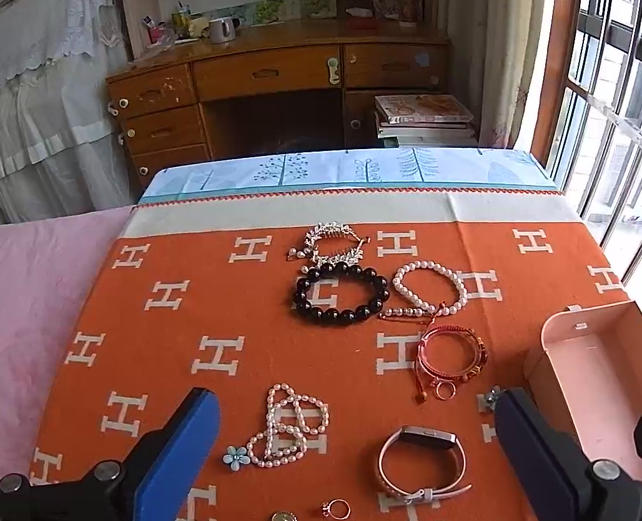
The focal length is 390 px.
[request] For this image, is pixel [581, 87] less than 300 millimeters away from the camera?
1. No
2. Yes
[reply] 1.
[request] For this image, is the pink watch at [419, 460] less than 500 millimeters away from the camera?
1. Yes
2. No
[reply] 1.
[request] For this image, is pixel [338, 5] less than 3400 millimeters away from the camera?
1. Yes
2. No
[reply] 1.
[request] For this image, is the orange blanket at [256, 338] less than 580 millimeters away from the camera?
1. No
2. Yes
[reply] 2.
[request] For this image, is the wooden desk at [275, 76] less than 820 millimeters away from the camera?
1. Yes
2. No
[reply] 2.
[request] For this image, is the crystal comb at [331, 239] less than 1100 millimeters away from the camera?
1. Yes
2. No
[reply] 1.
